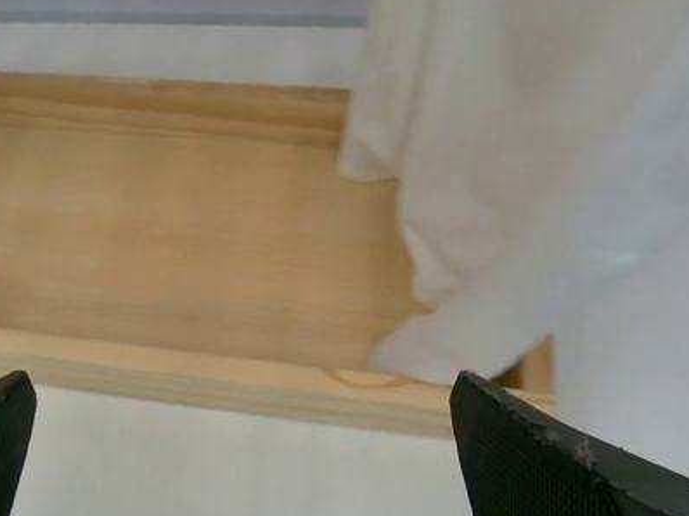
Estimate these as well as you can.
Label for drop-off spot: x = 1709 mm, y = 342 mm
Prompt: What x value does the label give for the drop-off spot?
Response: The label gives an x value of 1709 mm for the drop-off spot.

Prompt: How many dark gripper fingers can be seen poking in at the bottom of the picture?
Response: Two gripper fingers

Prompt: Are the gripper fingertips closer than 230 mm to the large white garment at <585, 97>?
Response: yes

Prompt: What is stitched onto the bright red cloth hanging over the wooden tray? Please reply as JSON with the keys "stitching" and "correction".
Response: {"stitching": null, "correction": "The cloth hanging over the wooden tray is white, not bright red, and no stitched design can be seen on it."}

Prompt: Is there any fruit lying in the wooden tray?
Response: No, there is no fruit in the wooden tray.

